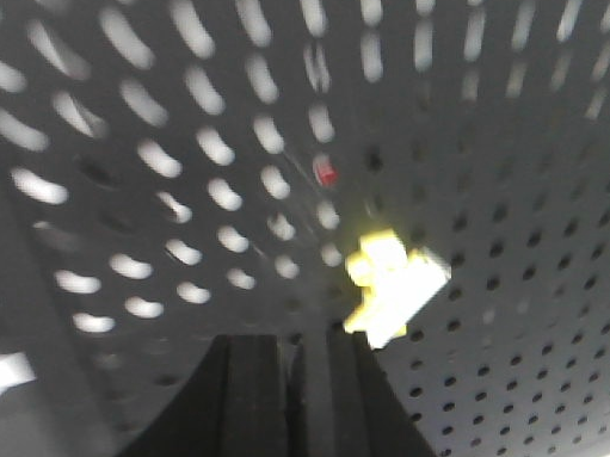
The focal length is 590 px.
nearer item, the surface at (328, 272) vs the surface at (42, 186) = surface at (42, 186)
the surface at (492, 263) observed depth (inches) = 8.8
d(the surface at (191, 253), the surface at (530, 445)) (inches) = 8.5
